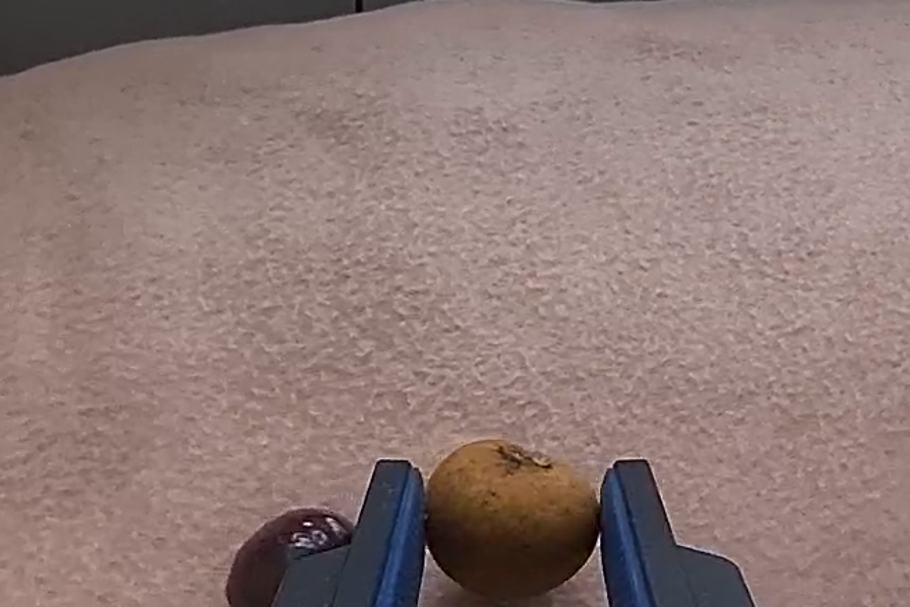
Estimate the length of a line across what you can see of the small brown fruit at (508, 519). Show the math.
Real size ≈ 2.3 cm
Endpoints: (478, 594), (536, 453)
Size in the image = sqrt((536 - 478)^2 + (594 - 453)^2) = 152 px
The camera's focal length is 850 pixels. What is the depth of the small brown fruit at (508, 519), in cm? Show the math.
Distance from the camera = focal length * real size / size in the image = 850 * 2.3 / 152 = 12.9 cm
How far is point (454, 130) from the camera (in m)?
0.214
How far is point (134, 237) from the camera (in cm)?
18.5
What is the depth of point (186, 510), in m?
0.140
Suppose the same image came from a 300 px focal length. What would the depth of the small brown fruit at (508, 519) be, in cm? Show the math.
Distance from the camera = focal length * real size / size in the image = 300 * 2.3 / 152 = 4.5 cm
